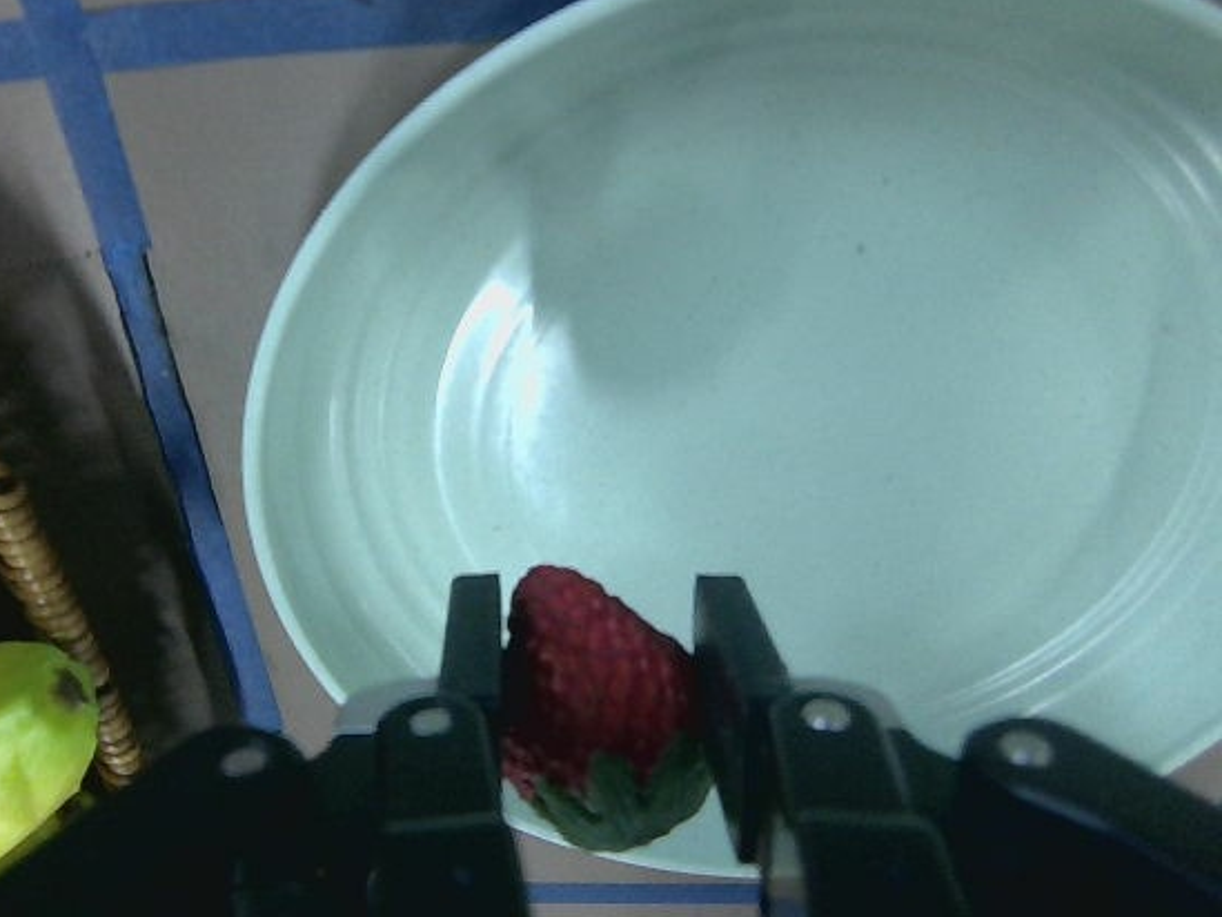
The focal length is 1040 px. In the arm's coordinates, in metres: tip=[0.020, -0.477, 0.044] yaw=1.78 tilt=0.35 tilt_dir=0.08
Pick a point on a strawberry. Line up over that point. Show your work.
Strawberry: at (602, 748)
Where the gripper would land: (602, 632)
Offset right in the image ≈ 0.000 m
Offset up in the image ≈ 0.003 m
Image right, in the arm's axes = (cos(yaw), sin(yaw)) = (cos(1.78), sin(1.78)) = (-0.208, 0.978)
Image up, in the arm's axes = (-sin(yaw), cos(yaw)) = (-0.978, -0.208)
Move = offset right · image right + offset up · image up = 0.000 · (-0.208, 0.978) + 0.003 · (-0.978, -0.208) = (-0.003, -0.001) m
Goal = tip + move = (0.020, -0.477) + (-0.003, -0.001) = (0.017, -0.478) m
Distance to move = √((-0.003)² + (-0.001)²) = 0.003 m
Lined up already (within 0.02 m)? 0.003 < 0.02, so yes
